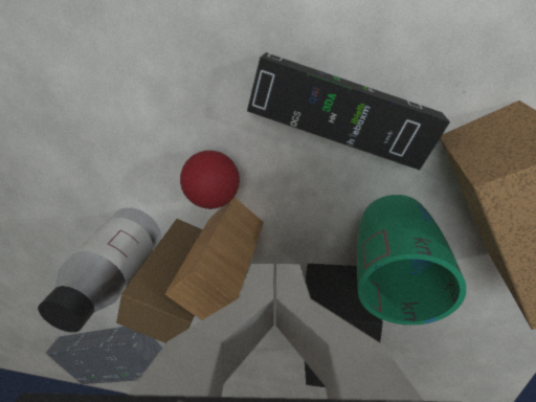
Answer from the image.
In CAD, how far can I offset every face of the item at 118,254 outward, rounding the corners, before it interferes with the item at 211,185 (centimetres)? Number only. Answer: 6
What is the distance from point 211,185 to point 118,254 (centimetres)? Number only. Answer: 10
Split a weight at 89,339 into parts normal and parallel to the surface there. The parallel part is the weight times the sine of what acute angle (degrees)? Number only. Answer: 90
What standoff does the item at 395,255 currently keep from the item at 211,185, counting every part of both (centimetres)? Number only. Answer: 9
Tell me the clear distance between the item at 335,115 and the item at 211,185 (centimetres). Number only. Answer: 3
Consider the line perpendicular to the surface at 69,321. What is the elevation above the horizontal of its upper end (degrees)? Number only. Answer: 90
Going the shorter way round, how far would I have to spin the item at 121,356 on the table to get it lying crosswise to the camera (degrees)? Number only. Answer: 25
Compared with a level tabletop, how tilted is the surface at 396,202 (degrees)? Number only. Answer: 81
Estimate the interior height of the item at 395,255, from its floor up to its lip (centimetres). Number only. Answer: 6
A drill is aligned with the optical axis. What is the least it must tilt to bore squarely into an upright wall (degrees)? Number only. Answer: 56
